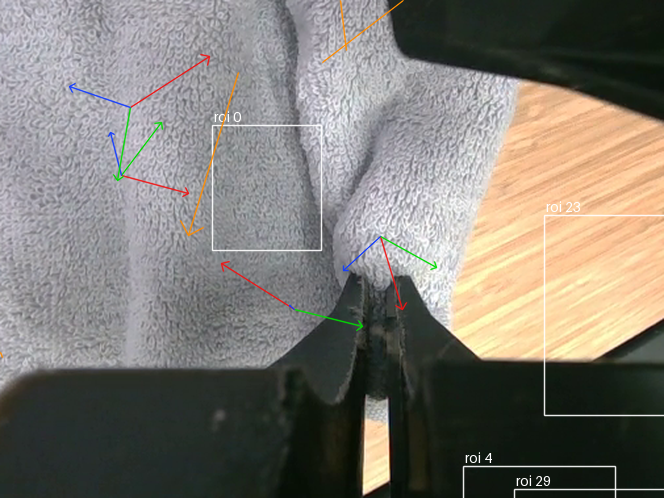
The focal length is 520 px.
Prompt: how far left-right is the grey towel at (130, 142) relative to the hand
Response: left: 0.06 m

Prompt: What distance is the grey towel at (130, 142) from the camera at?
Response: ~0.13 m

